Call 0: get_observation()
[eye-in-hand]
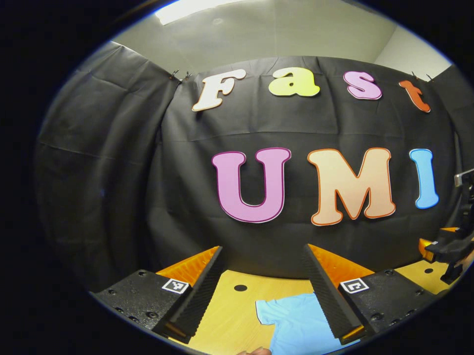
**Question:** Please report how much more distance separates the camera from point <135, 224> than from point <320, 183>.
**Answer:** 17 centimetres

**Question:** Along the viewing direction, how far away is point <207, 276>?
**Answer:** 9 centimetres

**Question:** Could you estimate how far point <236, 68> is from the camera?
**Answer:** 74 centimetres

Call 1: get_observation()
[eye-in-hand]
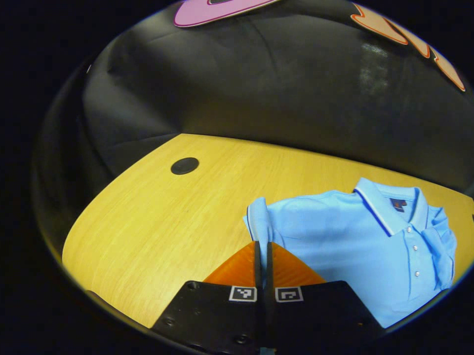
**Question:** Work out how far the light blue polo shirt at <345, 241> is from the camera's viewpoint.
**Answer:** 13 centimetres

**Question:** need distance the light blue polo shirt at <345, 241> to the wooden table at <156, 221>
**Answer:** 23 centimetres

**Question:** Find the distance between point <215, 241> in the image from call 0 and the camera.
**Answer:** 62 centimetres

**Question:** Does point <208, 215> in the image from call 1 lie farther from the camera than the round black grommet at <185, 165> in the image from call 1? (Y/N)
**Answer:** N

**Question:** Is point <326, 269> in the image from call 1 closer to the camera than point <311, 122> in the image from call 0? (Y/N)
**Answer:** Y

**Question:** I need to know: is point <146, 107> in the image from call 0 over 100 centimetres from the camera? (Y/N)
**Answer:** N

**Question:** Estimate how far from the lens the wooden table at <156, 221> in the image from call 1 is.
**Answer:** 18 centimetres

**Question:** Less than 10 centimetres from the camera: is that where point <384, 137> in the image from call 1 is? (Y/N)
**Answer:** N

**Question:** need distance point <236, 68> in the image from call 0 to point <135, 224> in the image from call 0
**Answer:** 111 centimetres

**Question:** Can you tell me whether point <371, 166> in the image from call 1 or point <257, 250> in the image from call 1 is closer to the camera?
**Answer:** point <257, 250> in the image from call 1

